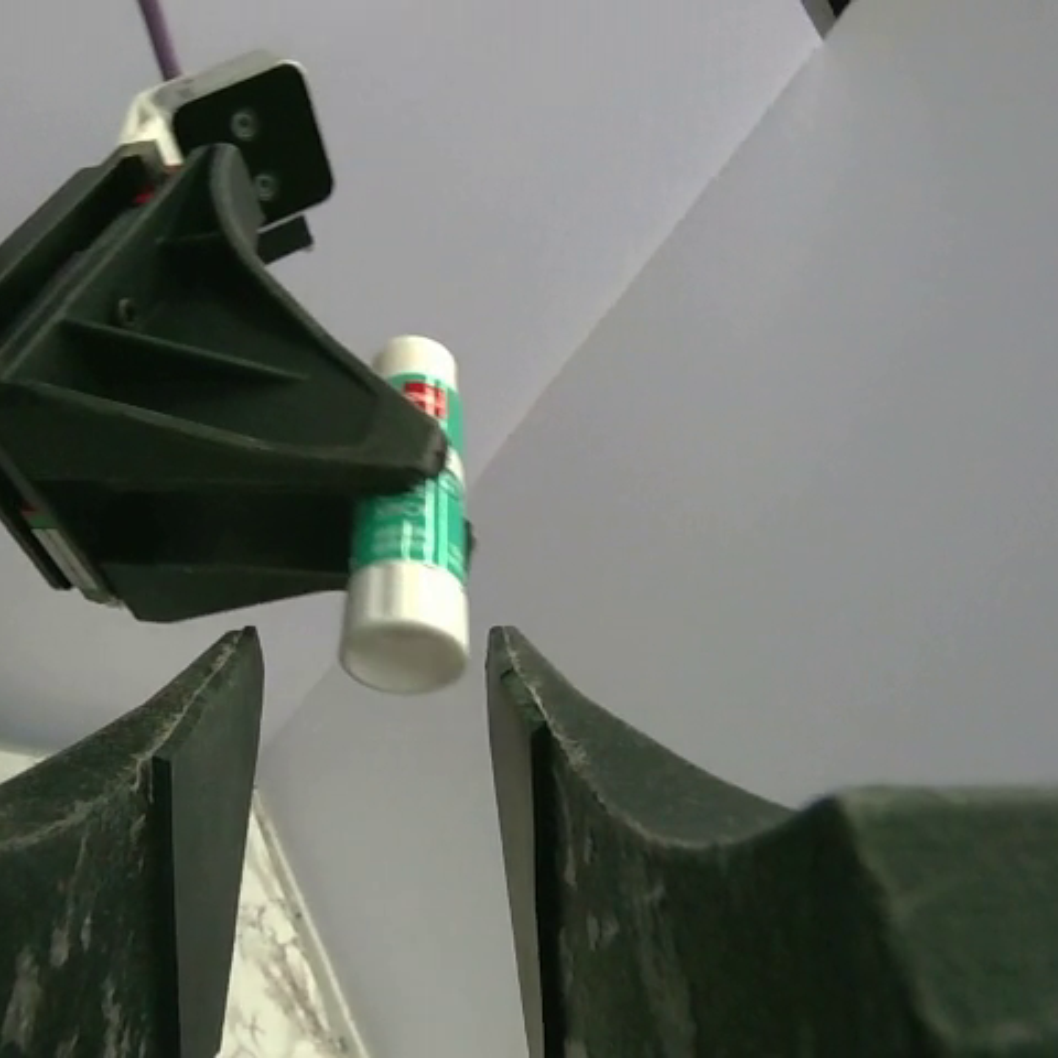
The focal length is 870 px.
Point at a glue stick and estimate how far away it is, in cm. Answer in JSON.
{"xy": [408, 605], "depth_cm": 12.8}
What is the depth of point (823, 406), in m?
0.67
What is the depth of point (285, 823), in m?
0.95
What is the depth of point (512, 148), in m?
0.70
